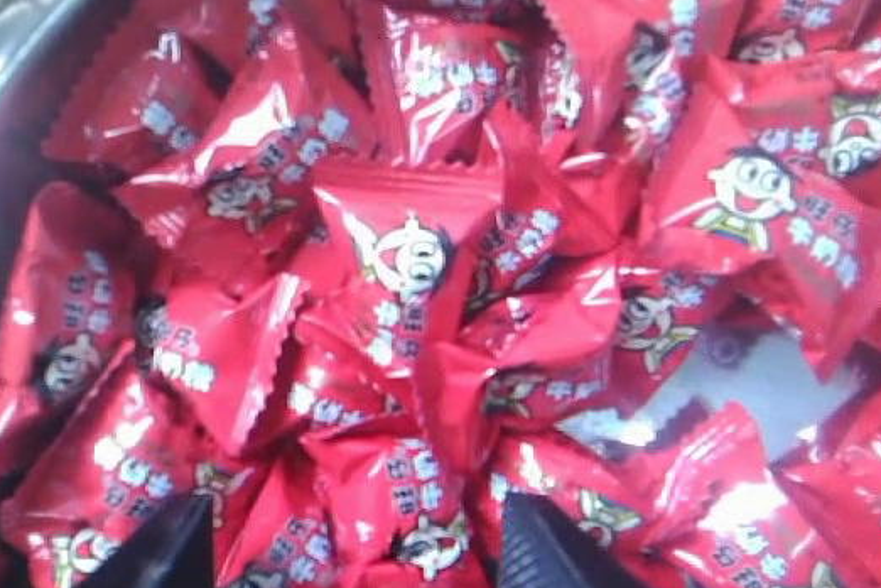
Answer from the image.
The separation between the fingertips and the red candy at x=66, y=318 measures fifty-seven millimetres.
